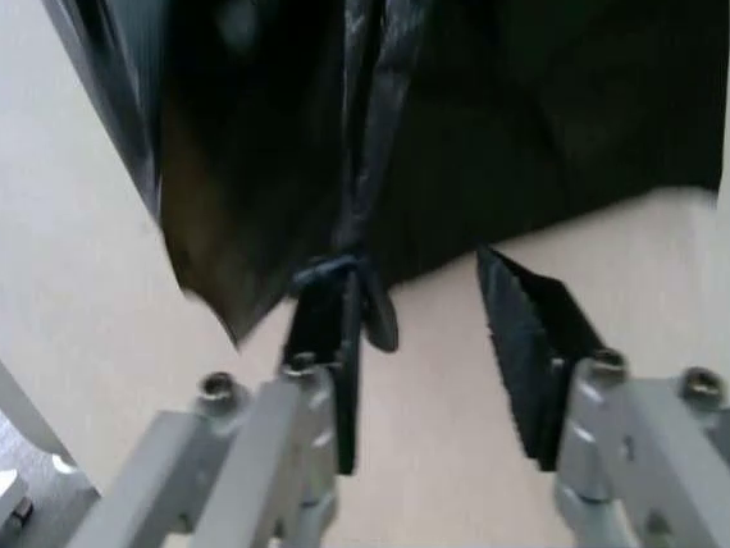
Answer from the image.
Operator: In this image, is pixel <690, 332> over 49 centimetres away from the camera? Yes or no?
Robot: no
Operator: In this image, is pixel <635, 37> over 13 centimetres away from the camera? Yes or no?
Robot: yes
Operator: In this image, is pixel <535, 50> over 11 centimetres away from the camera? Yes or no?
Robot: yes
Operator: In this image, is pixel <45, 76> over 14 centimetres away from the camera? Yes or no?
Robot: yes
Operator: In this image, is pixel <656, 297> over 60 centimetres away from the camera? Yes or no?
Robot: no
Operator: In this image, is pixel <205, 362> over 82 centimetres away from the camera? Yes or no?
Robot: no
